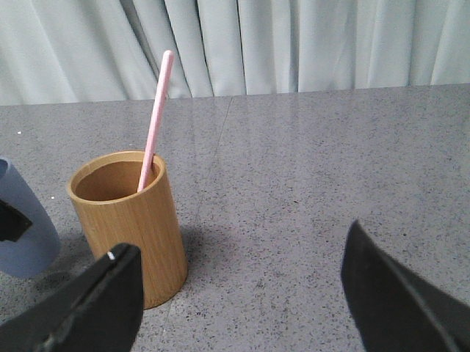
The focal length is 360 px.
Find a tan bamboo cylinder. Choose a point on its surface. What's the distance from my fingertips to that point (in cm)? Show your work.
Where the fingertips would meet: pixel (241, 266), depth ≈ 11.7 cm
Tan bamboo cylinder: pixel (116, 214), depth ≈ 28.1 cm
Forward = object depth − fingertip depth = 28.1 − 11.7 = 16.4 cm
Right of the fingertips ≈ -9.3 cm
Down from the fingertips ≈ 0.4 cm
Straight-line distance = √(forward² + right² + down²) = √(16.4² + (-9.3)² + 0.4²) = 18.9 cm
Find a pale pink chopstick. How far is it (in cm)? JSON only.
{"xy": [167, 61], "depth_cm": 31.3}
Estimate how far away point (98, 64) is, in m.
0.768
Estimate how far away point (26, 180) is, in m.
0.566
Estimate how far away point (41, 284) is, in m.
0.383
